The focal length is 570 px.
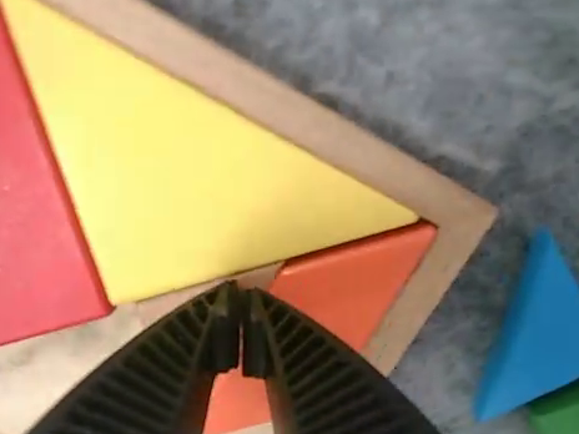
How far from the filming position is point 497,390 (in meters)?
0.135

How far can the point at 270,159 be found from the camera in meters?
0.116

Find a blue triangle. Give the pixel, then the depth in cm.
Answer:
(543, 329), 13.0 cm

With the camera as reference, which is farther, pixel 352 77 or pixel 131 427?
pixel 352 77

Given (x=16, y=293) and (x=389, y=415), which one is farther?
(x=16, y=293)

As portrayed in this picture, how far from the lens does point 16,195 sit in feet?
0.379

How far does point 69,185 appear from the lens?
4.57 inches

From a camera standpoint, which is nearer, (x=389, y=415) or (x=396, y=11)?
(x=389, y=415)

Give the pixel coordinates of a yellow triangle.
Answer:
(189, 185)

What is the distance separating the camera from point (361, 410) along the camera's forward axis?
9.1 cm

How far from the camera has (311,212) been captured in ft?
0.391

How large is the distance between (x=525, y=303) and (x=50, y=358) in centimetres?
11.0

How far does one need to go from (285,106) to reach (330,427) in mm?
60

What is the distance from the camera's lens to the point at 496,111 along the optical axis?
12.4 cm

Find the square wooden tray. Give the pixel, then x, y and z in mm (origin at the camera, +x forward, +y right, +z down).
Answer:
(250, 97), at (113, -8, -24)

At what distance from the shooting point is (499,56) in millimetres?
121

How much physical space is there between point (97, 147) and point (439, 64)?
74 millimetres

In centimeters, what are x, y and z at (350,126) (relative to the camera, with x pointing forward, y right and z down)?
(11.5, 1.2, -1.8)

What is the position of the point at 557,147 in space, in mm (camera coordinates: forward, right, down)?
(127, 59, -15)

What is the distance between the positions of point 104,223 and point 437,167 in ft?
0.241
